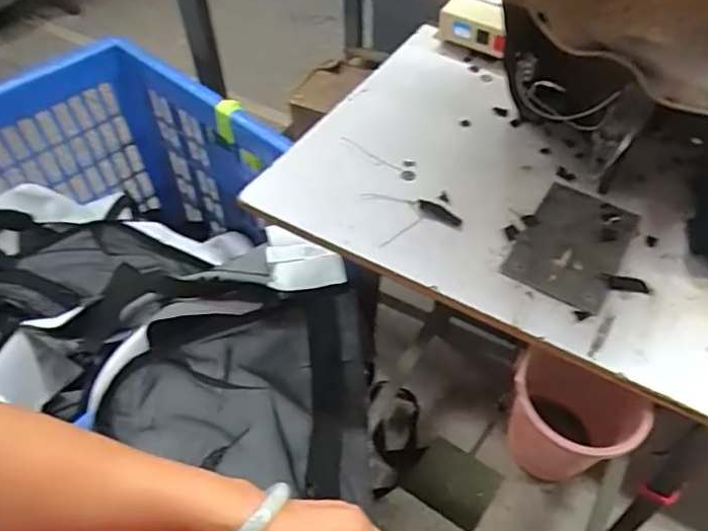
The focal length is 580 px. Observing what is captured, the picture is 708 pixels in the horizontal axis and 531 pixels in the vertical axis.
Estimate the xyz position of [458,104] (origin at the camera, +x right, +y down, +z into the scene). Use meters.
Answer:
(0.119, -0.181, 0.652)

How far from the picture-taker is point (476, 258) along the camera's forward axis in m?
0.511

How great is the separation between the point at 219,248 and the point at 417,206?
2.261 ft

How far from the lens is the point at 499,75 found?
680mm

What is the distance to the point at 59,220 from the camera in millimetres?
1114

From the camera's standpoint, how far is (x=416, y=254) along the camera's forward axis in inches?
20.63

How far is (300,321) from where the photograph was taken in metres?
0.700

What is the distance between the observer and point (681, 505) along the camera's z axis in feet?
3.568

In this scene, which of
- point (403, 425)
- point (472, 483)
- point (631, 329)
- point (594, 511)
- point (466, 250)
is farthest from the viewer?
point (403, 425)

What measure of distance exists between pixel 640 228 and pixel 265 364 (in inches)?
15.89

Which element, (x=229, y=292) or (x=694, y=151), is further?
(x=229, y=292)

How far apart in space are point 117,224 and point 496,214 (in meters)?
0.812

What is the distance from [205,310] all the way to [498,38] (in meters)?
0.471

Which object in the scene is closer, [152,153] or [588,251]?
[588,251]

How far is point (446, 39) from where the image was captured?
0.727 m

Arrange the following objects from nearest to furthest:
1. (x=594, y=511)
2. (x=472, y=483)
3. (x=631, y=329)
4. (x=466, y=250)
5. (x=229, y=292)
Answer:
(x=631, y=329) < (x=466, y=250) < (x=229, y=292) < (x=472, y=483) < (x=594, y=511)

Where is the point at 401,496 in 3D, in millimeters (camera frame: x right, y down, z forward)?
(87, 418, 1047)

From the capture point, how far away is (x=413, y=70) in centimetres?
69.2

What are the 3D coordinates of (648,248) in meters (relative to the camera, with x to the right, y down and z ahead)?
(0.278, -0.016, 0.520)

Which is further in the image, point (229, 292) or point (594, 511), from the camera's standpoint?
point (594, 511)

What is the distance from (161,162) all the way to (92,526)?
949 millimetres

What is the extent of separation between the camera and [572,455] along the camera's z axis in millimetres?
905

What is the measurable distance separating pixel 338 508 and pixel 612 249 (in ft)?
1.074
